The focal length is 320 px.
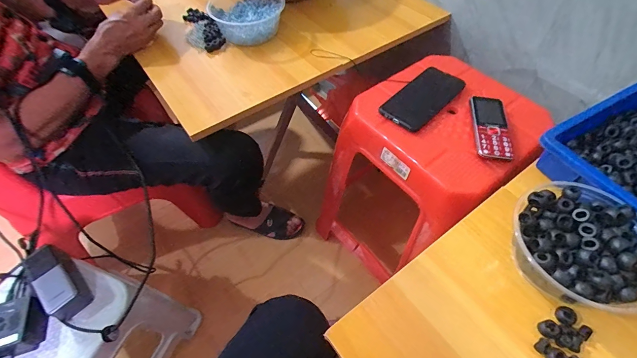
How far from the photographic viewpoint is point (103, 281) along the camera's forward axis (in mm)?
627

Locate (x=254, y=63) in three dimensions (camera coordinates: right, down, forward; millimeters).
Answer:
(-121, -220, 611)

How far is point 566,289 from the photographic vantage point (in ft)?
0.971

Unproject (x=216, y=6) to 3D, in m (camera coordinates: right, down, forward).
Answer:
(-0.223, -0.376, 0.700)

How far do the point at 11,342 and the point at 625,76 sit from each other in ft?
3.460

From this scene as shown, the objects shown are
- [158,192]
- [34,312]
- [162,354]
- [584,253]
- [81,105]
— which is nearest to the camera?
[584,253]

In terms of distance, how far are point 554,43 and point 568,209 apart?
382 mm

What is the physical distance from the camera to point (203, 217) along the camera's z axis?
3.094 feet

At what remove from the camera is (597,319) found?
1.076 feet

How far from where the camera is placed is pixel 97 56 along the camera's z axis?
588 millimetres

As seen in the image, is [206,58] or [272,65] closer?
[272,65]

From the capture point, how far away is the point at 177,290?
887 mm

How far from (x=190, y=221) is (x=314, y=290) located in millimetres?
472

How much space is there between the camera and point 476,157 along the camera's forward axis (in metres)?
0.496

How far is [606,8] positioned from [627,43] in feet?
0.200

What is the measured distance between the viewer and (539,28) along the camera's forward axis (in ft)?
1.869

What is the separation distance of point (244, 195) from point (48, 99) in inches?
20.53

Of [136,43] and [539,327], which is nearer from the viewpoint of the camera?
[539,327]

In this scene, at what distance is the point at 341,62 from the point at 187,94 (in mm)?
373

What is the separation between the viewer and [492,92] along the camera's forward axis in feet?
1.910

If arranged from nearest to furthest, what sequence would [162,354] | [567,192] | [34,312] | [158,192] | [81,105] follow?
[567,192]
[34,312]
[81,105]
[162,354]
[158,192]

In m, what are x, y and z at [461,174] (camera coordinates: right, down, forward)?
(0.215, -0.007, 0.485)

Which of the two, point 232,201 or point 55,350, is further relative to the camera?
point 232,201
